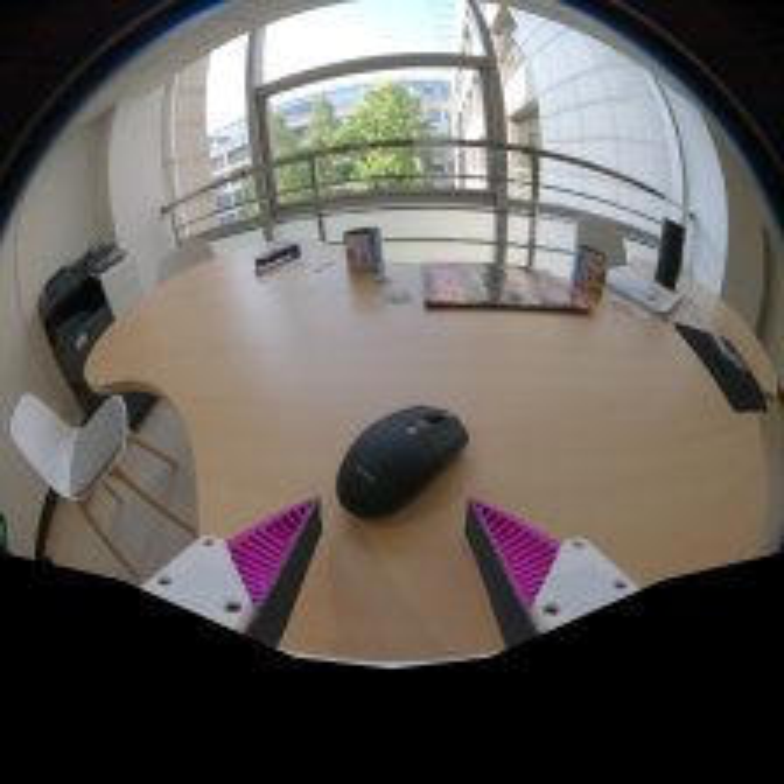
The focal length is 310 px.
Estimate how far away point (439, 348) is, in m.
0.351
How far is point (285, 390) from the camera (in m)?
0.314
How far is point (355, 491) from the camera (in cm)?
19.1
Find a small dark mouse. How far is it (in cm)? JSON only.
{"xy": [404, 449], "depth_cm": 20.4}
